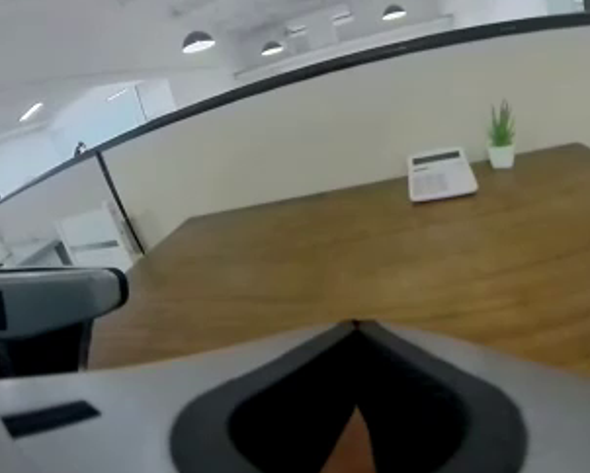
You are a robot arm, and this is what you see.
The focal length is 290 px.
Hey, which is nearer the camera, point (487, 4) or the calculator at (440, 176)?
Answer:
The calculator at (440, 176)
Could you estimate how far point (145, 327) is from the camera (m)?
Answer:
0.439 m
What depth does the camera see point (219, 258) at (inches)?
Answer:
21.9 in
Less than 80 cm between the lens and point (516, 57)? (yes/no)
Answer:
Yes
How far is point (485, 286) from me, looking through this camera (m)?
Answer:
0.271 m
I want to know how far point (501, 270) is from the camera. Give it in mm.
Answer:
276 mm
